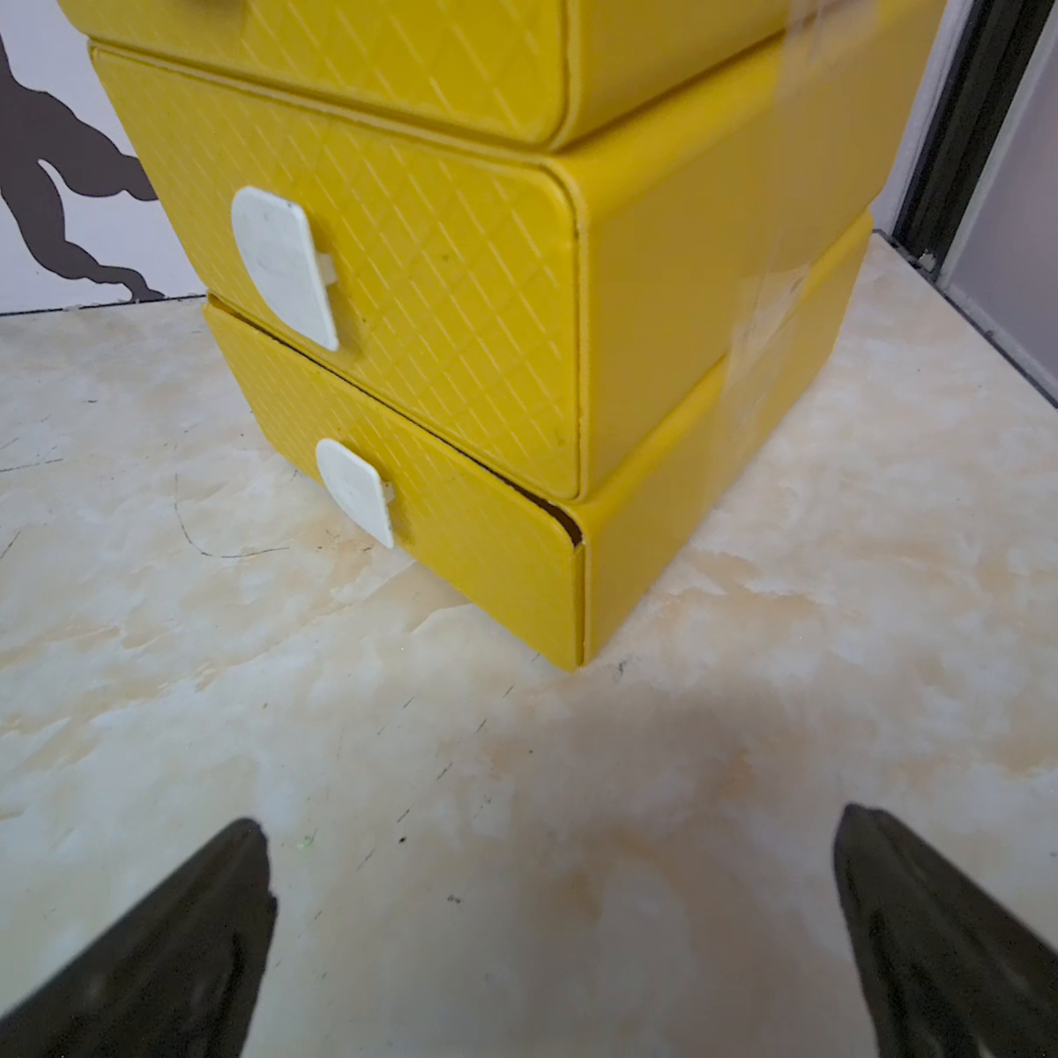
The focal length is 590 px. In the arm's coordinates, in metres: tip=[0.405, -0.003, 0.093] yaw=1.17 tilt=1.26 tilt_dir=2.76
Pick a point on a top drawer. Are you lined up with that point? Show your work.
Top drawer: pixel (527, 71)
Where the gripper would land, going straight down: (577, 966)
Error right in the image ≈ 0.000 m
Error up in the image ≈ 0.070 m
Image right, in the arm's axes = (cos(yaw), sin(yaw)) = (cos(1.17), sin(1.17)) = (0.390, 0.921)
Image up, in the arm's axes = (-sin(yaw), cos(yaw)) = (-0.921, 0.390)
Move = error right · image right + error up · image up = 0.000 · (0.390, 0.921) + 0.070 · (-0.921, 0.390) = (-0.064, 0.027) m
Goal = tip + move = (0.405, -0.003) + (-0.064, 0.027) = (0.341, 0.024) m
Distance to move = √((-0.064)² + 0.027²) = 0.069 m
Lined up (within 0.02 m)? 0.069 ≥ 0.02, so no
